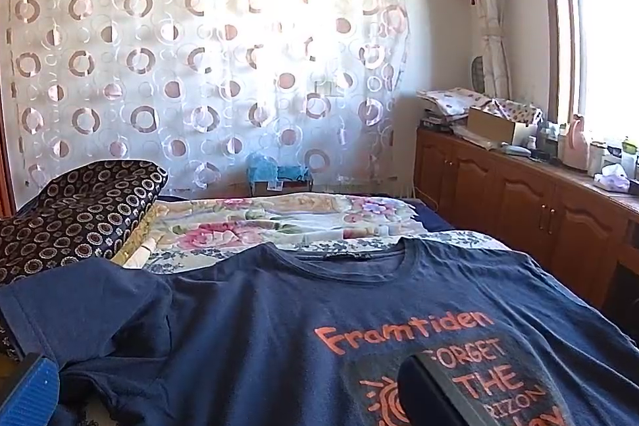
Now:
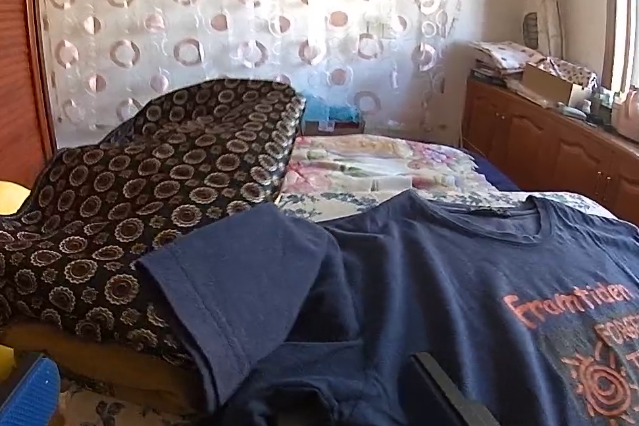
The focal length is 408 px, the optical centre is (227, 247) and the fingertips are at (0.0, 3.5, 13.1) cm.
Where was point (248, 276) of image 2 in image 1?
[66, 307]
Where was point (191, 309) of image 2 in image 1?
[18, 323]
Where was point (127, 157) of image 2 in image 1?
[13, 226]
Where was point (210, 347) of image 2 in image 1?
[27, 347]
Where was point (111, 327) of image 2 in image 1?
out of view
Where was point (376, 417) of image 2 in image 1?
[146, 408]
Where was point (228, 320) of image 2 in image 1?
[43, 332]
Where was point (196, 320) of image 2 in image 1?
[20, 330]
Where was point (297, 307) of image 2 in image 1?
[112, 331]
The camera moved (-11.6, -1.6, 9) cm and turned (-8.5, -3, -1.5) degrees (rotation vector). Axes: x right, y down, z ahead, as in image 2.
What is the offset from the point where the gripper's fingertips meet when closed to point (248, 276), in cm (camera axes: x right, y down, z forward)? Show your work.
Same point in image 1: (66, 307)
Lens distortion: too large to triangulate
Depth by eye ≈ 20.4 cm
Right of the camera = (x - centre x) × depth / focal length = (248 - 227) × 20.4 / 408 = 1.1 cm
Down from the camera = (y - centre y) × depth / focal length = (276 - 247) × 20.4 / 408 = 1.4 cm
From the fingertips = (right, down, depth) - fingertips = (1.1, 1.4, 20.4) - (0.0, 3.5, 13.1) = (1.1, -2.1, 7.3) cm
Between the fingers? no
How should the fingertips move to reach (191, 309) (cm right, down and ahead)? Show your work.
Same point in image 1: (18, 323)
Lens distortion: too large to triangulate
Depth by eye ≈ 17.4 cm
Right of the camera = (x - centre x) × depth / focal length = (191 - 227) × 17.4 / 408 = -1.5 cm
Down from the camera = (y - centre y) × depth / focal length = (309 - 247) × 17.4 / 408 = 2.6 cm
From the fingertips = (right, down, depth) - fingertips = (-1.5, 2.6, 17.4) - (0.0, 3.5, 13.1) = (-1.5, -0.9, 4.3) cm
Between the fingers? no
